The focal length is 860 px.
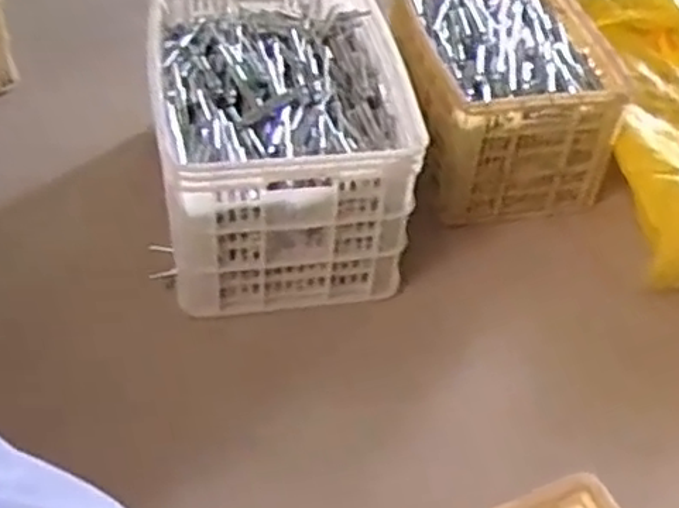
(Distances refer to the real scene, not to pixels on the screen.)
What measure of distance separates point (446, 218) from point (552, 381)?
35.2 cm

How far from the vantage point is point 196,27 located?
158.3 cm

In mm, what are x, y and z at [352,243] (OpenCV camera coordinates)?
(20, -17, 1331)

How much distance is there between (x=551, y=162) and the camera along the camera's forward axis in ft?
4.968

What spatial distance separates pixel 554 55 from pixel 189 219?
2.486 feet

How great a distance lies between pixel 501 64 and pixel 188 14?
1.994 ft

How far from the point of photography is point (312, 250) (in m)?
1.323

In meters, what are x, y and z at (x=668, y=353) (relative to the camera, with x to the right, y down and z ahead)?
(0.528, 0.160, 1.370)

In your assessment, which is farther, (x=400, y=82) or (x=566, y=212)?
(x=566, y=212)

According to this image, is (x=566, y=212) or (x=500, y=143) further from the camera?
(x=566, y=212)

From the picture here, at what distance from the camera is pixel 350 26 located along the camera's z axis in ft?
5.276

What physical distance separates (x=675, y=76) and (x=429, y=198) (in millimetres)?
538

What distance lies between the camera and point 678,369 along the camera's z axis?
52.81 inches

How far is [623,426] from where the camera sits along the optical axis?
136.4 centimetres

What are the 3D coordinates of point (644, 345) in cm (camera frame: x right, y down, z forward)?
(50.4, 15.1, 141.1)

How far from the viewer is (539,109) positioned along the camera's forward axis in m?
1.429

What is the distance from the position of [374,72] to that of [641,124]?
1.549 ft

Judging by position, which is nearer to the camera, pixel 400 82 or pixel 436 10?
pixel 400 82

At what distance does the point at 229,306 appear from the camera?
137.5cm

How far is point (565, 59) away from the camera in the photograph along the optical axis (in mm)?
1569

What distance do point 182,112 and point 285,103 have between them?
16.5 centimetres
